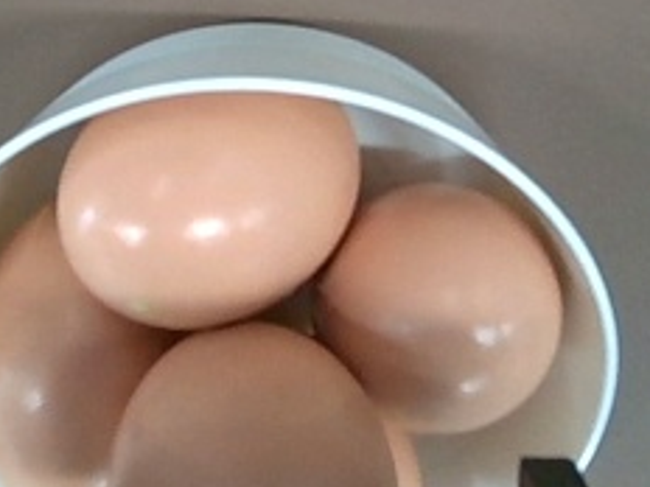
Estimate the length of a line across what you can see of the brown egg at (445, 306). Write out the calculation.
True size ≈ 4.0 cm
Opposite edges: (364, 211), (524, 398)
Size in pixels = √((524 − 364)² + (398 − 211)²) = 246 px
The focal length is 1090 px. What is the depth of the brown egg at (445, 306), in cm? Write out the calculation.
Distance from the camera = focal length × true size / size in pixels = 1090 × 4.0 / 246 = 17.7 cm
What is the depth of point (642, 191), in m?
0.212
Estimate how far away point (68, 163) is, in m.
0.168
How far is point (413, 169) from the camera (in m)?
0.198
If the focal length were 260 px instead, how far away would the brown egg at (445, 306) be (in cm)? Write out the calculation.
Distance from the camera = focal length × true size / size in pixels = 260 × 4.0 / 246 = 4.2 cm
